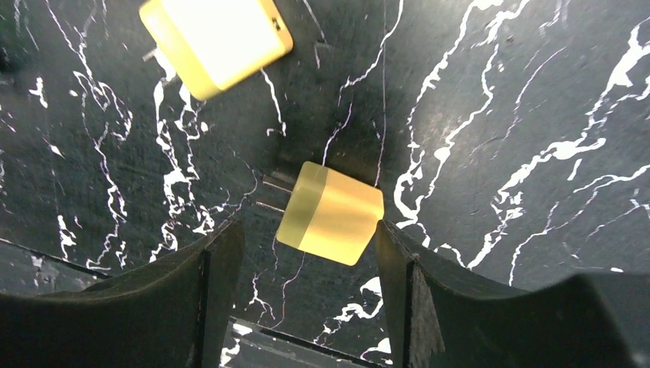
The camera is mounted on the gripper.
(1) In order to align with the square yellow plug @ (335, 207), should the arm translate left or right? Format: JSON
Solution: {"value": "right"}
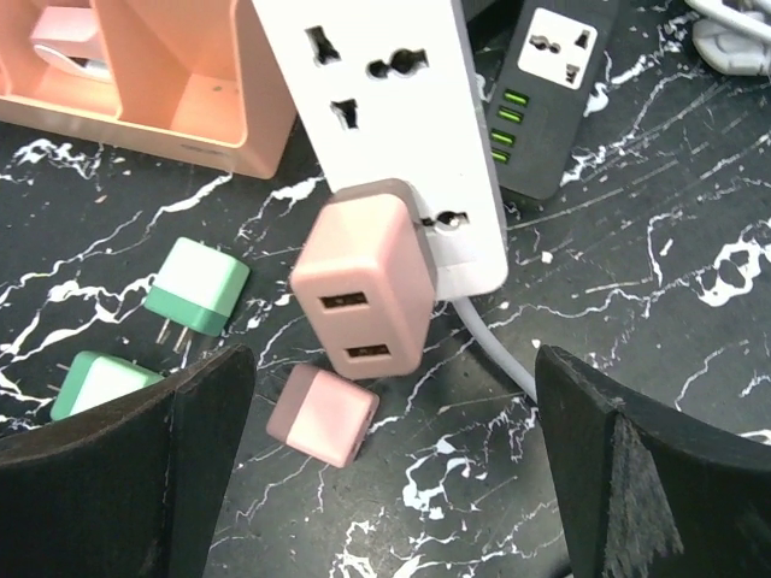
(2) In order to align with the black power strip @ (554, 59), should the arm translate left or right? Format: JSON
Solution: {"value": "right"}
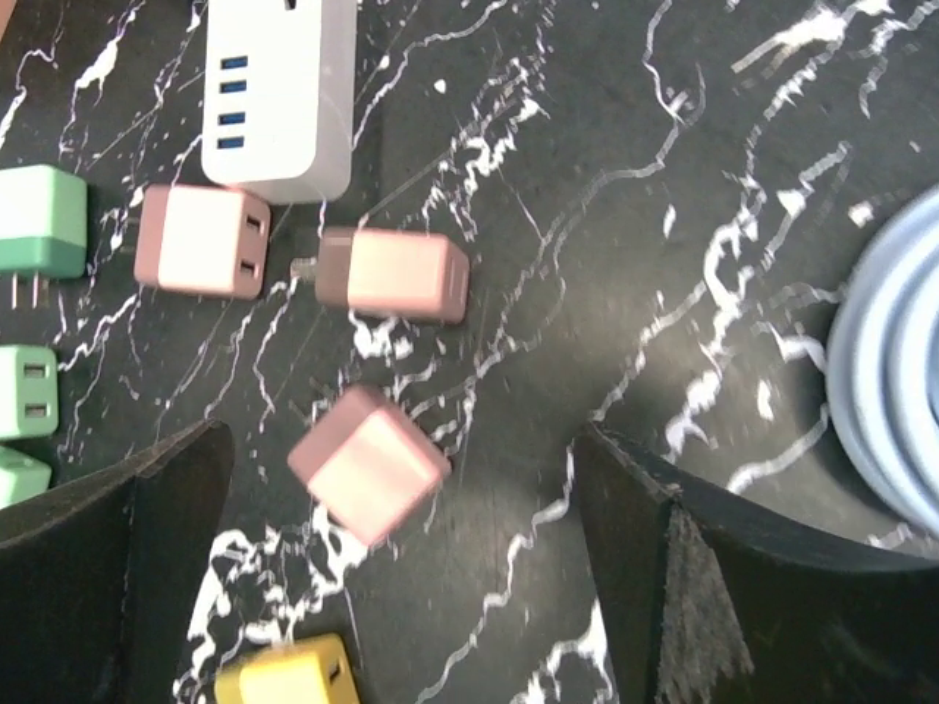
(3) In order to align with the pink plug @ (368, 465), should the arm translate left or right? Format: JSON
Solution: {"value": "left"}
